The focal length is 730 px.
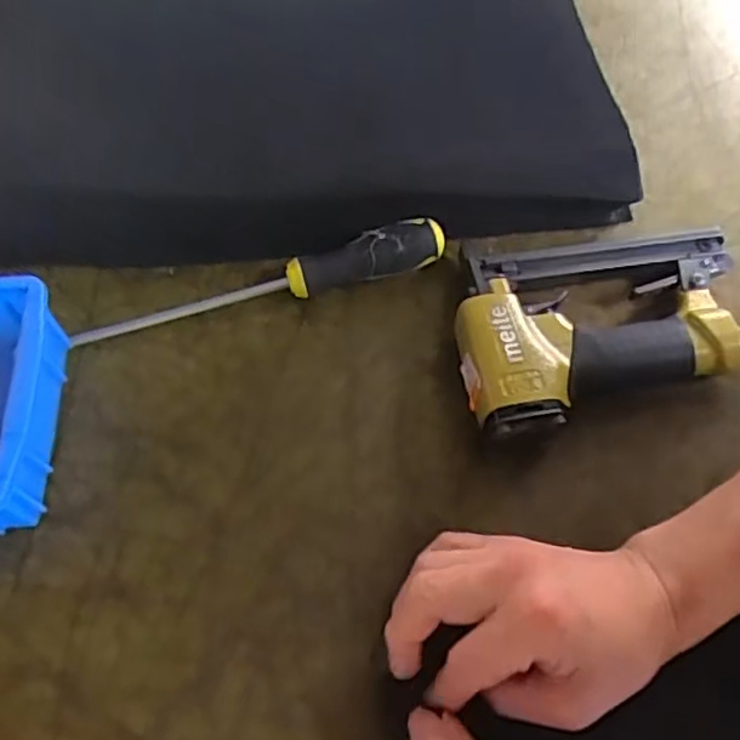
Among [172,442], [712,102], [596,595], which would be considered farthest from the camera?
[712,102]

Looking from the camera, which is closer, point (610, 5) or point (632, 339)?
point (632, 339)

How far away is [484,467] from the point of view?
0.45m

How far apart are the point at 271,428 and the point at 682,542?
0.782ft

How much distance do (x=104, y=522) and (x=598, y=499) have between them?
285 millimetres

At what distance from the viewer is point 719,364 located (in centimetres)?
45.4

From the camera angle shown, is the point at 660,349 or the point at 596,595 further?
the point at 660,349

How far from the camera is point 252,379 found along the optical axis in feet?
1.53

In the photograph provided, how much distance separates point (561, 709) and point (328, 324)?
0.26 metres

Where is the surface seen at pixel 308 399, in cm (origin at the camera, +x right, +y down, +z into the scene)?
(-3.8, 1.8, 46.2)

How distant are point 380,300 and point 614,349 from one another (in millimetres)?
156

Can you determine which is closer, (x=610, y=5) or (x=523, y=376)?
(x=523, y=376)

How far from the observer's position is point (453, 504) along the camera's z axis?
0.43 meters

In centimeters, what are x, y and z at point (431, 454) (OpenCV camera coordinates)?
(3.7, 5.0, 44.8)

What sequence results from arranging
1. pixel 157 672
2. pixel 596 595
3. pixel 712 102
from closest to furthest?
pixel 596 595 → pixel 157 672 → pixel 712 102

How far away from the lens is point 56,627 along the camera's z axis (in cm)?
40.1

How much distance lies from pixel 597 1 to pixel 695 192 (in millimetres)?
211

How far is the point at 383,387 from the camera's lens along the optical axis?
0.46 metres

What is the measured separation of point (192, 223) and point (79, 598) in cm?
24.0

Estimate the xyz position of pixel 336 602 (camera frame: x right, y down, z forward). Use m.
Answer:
(-0.018, 0.127, 0.411)

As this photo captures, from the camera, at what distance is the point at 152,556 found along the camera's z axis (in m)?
0.42

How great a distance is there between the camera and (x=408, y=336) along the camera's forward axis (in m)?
0.49

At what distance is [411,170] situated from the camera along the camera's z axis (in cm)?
46.4
